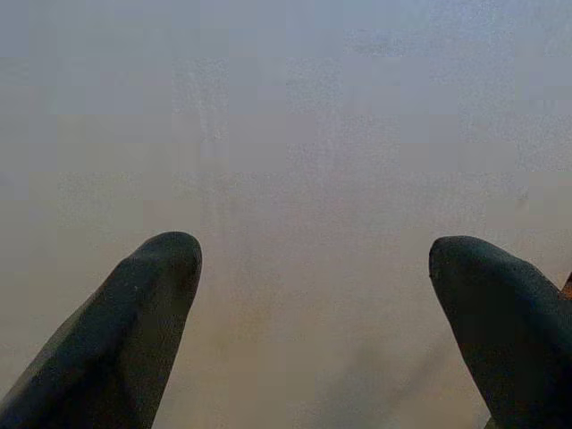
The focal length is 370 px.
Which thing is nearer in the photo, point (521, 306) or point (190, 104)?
point (521, 306)

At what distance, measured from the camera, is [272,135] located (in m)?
0.279

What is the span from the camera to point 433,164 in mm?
316

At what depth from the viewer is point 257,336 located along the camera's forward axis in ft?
1.283

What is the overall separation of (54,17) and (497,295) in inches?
10.65

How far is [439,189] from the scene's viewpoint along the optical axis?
0.331m

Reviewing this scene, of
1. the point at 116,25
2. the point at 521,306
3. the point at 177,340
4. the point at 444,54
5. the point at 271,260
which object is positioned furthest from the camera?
the point at 271,260

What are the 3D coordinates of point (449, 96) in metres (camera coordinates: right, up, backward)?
(0.126, 0.092, -0.286)

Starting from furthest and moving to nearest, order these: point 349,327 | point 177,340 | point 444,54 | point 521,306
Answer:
point 349,327
point 444,54
point 177,340
point 521,306

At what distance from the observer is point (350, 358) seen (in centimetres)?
43.7

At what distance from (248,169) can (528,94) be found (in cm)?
23.7

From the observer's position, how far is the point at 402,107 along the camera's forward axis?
28.4 centimetres

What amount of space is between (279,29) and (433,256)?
199 mm

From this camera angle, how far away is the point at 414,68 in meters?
0.270

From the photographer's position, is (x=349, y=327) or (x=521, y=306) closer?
(x=521, y=306)

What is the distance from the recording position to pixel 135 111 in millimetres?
254

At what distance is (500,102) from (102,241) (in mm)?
347

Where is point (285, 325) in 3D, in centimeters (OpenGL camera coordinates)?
(-0.4, -12.0, -39.0)

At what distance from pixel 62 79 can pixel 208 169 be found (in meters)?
0.112

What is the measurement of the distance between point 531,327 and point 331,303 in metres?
0.329

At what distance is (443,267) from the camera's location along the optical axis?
0.095 metres

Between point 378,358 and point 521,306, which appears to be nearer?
point 521,306

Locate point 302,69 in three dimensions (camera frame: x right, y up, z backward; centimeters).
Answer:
(1.0, 10.2, -25.7)
